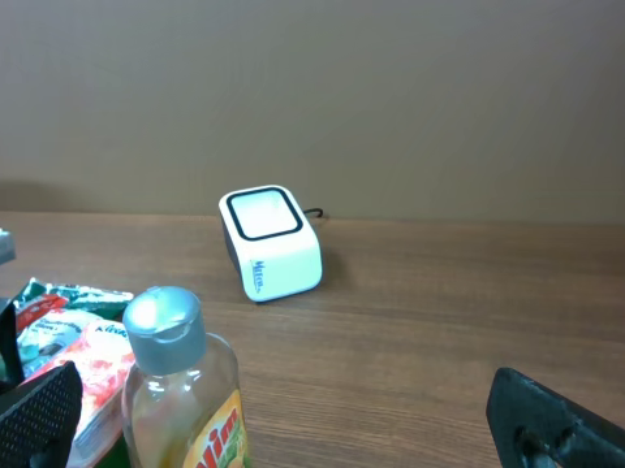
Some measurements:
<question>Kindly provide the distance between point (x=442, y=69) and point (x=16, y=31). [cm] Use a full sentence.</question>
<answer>The distance of point (x=442, y=69) from point (x=16, y=31) is about 61.0 cm.</answer>
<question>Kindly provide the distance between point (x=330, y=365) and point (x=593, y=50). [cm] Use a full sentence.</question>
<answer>The distance of point (x=330, y=365) from point (x=593, y=50) is about 46.3 cm.</answer>
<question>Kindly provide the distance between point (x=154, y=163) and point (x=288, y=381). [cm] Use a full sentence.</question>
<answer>The distance of point (x=154, y=163) from point (x=288, y=381) is about 44.9 cm.</answer>
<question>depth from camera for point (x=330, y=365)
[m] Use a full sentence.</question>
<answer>The distance from the camera to point (x=330, y=365) is 0.364 m.</answer>
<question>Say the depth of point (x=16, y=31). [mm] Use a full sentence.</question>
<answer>The range from the camera to point (x=16, y=31) is 592 mm.</answer>
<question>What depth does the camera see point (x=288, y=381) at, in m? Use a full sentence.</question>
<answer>The estimated depth of point (x=288, y=381) from the camera is 0.349 m.</answer>
